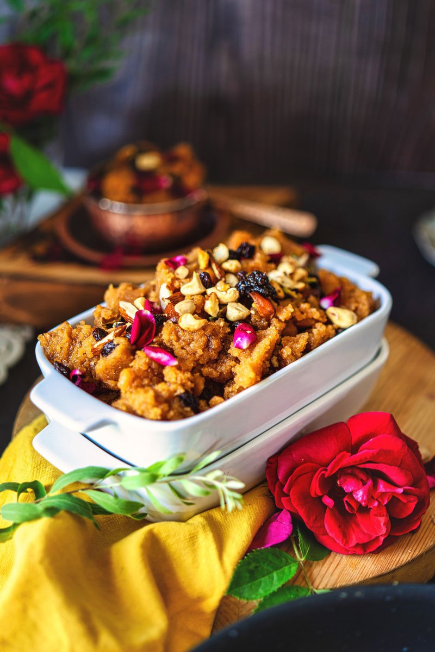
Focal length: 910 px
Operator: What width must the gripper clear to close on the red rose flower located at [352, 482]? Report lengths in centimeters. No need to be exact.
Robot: roughly 8 centimeters
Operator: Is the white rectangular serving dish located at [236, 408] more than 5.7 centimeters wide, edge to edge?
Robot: yes
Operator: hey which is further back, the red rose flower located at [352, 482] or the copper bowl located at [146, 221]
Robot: the copper bowl
